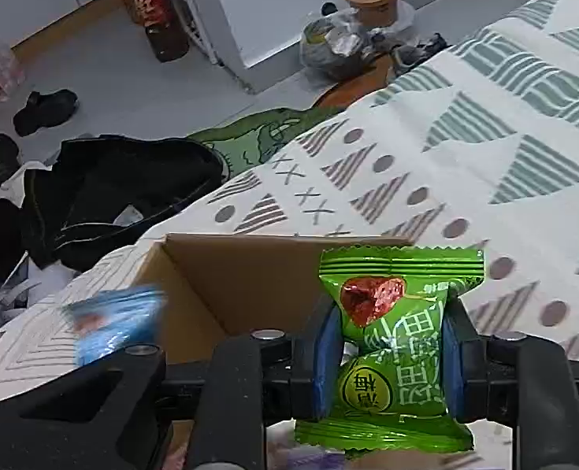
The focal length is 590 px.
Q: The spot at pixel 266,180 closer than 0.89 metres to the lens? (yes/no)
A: yes
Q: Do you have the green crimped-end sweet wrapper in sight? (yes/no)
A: yes
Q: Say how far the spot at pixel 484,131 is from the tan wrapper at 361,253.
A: No tan wrapper in view, so I can't say.
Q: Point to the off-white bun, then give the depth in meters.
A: I can't answer that: there isn't an off-white bun in the photo.
